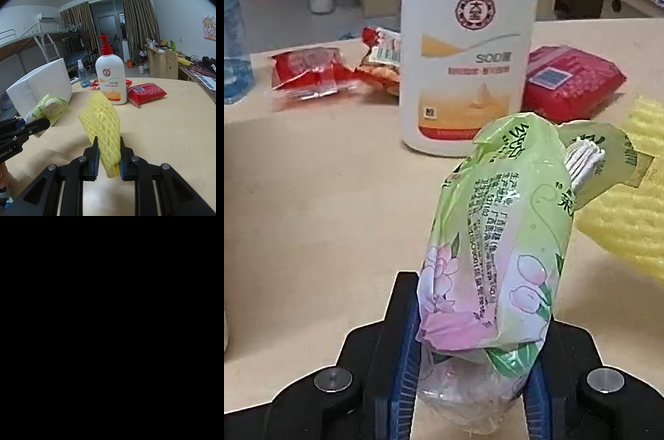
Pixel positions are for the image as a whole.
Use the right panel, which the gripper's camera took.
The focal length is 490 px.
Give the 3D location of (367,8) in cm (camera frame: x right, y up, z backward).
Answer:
(-41.2, 110.0, -238.5)

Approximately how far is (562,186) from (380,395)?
0.198 ft

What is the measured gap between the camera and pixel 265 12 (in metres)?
2.450

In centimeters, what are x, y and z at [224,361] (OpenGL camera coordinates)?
(-9.9, -6.7, -20.2)

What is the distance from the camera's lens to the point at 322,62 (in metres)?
0.358

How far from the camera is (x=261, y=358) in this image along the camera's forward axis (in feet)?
0.679

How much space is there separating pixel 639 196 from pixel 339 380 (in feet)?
0.436

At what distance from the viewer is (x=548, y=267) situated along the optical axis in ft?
0.326

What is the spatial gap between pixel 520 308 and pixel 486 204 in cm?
2.5

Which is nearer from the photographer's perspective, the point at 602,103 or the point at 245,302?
the point at 245,302

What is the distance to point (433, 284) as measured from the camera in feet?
0.345

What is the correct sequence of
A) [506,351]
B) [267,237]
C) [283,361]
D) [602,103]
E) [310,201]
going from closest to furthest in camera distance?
[506,351]
[283,361]
[267,237]
[310,201]
[602,103]

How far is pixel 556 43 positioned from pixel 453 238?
0.434 meters

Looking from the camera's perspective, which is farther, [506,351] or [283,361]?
[283,361]

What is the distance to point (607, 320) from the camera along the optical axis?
234 mm

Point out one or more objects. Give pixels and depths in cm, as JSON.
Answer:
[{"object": "green floral tissue pack", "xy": [499, 243], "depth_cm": 10.0}, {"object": "white lotion pump bottle", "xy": [469, 53], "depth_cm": 26.9}, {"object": "round wooden table", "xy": [320, 196], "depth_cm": 29.0}]

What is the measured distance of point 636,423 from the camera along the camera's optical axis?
0.070 m

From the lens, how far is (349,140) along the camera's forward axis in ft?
1.092
